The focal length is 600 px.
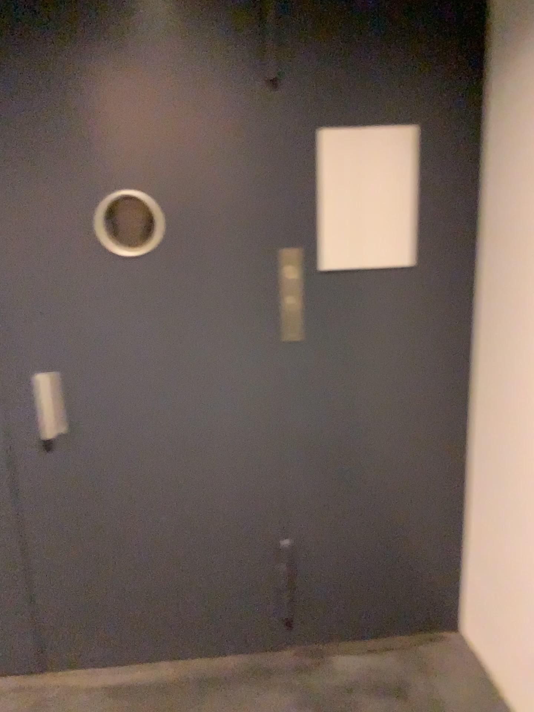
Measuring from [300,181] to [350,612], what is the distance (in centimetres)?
152

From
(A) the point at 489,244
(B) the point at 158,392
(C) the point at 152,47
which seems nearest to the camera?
(C) the point at 152,47

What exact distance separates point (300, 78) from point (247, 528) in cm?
147

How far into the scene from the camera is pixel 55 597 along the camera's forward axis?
81.8 inches

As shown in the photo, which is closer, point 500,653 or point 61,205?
point 61,205

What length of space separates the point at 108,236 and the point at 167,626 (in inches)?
54.0

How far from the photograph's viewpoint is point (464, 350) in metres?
1.98

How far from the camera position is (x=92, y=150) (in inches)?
69.0

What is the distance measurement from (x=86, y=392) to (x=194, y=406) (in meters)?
0.35

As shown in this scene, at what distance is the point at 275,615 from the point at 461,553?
695mm

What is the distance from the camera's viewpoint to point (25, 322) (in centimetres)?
185

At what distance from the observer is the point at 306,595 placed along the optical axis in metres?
2.16

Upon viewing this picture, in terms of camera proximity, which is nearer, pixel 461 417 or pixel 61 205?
pixel 61 205

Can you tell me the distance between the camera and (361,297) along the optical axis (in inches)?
77.4

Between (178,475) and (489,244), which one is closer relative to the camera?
(489,244)

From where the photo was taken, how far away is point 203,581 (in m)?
2.12

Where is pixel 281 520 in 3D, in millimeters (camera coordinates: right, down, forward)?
(53, 599, 2094)

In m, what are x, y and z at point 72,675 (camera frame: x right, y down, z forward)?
(-0.68, 1.15, 2.11)

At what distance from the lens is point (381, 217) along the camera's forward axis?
1893 mm

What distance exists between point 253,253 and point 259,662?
146 cm

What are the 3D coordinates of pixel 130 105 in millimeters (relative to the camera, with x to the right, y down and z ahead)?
(-390, -700, 1734)

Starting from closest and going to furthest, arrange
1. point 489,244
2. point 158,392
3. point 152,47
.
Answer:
point 152,47, point 489,244, point 158,392

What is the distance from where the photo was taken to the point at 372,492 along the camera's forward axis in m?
2.11
